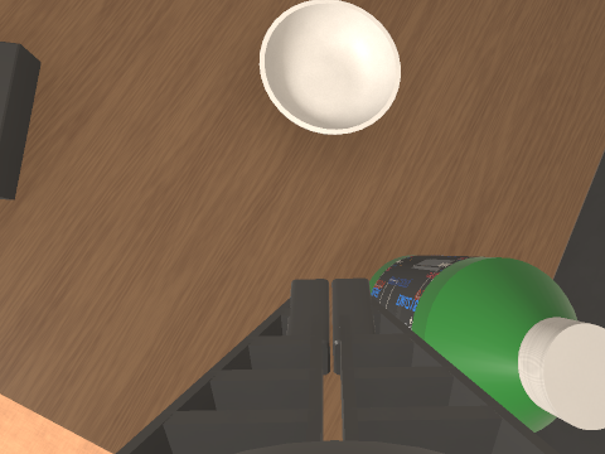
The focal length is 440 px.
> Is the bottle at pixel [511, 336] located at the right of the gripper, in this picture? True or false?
true
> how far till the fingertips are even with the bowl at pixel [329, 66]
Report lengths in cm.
around 20.6 cm
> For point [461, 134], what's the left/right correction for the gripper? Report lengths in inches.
right 3.6 in
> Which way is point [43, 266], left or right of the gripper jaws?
left
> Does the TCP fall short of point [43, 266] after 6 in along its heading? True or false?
false
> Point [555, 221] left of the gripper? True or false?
false
